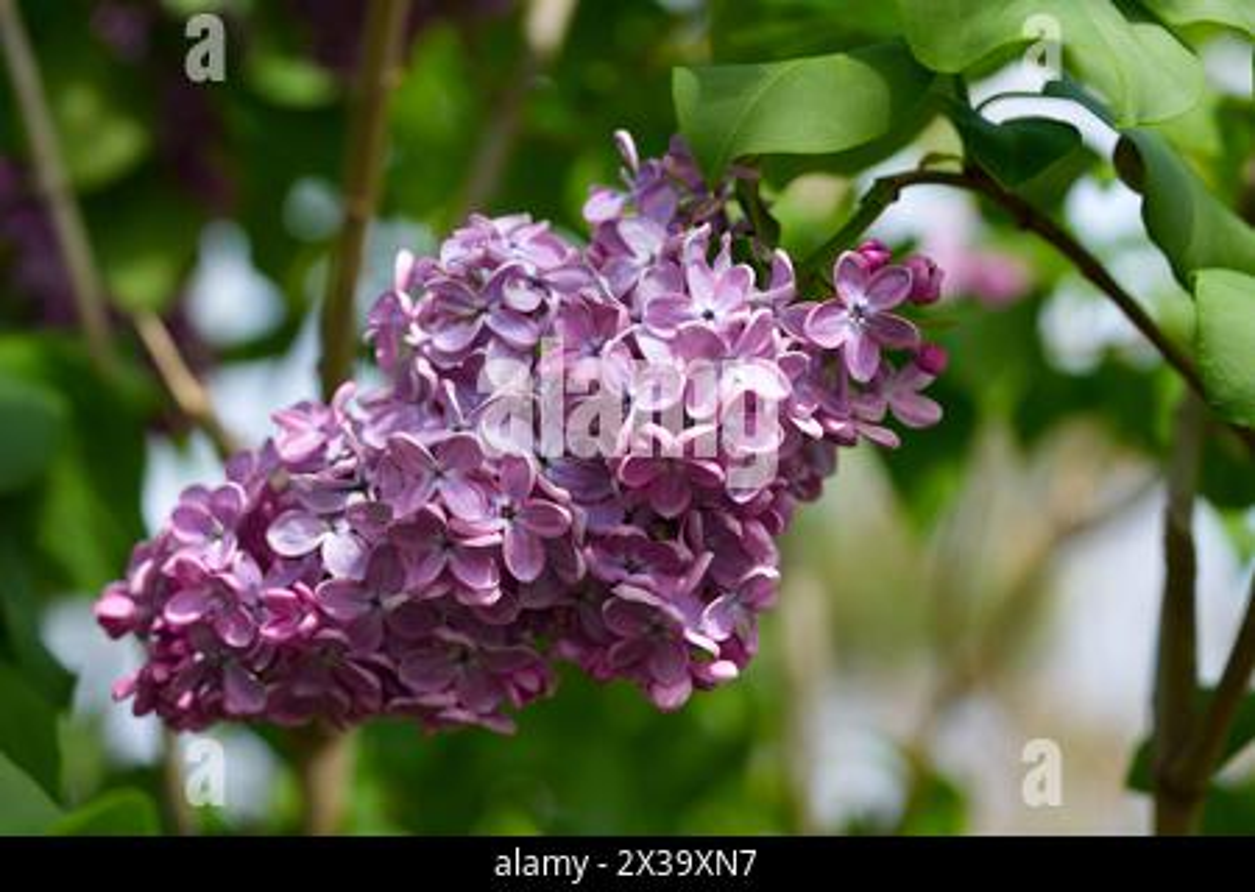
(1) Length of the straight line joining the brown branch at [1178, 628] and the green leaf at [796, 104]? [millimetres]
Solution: 148 millimeters
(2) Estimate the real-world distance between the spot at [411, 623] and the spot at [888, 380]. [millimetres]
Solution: 88 millimeters
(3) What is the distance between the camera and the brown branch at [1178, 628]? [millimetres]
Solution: 659 millimeters
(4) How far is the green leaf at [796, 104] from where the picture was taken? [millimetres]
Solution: 569 millimeters
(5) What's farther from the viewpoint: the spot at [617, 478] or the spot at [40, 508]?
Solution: the spot at [40, 508]
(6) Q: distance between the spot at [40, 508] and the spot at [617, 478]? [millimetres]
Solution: 352 millimeters
